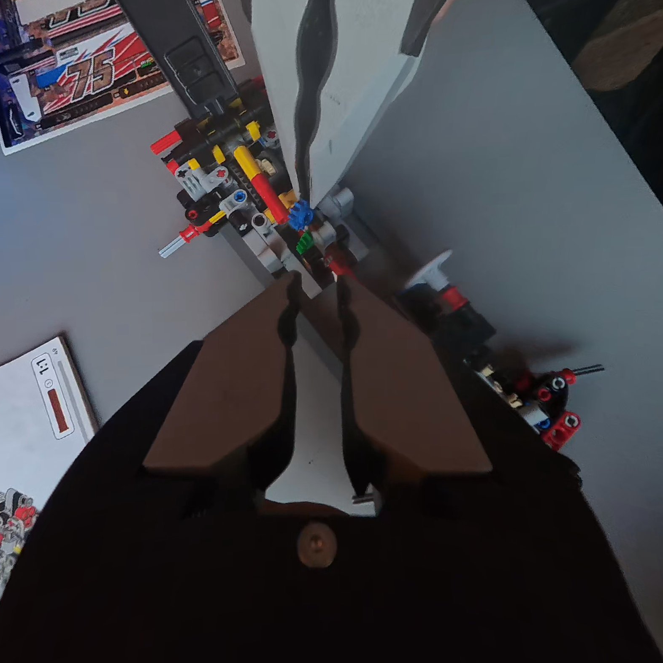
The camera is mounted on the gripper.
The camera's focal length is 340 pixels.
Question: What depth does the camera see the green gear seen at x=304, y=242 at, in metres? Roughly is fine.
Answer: 0.16 metres

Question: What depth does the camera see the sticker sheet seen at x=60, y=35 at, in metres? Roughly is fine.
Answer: 0.20 metres

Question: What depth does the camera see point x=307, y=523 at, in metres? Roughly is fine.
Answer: 0.05 metres

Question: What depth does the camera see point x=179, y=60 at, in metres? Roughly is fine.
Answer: 0.13 metres

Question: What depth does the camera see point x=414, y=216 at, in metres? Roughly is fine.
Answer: 0.19 metres

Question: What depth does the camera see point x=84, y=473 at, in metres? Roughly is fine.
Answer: 0.06 metres

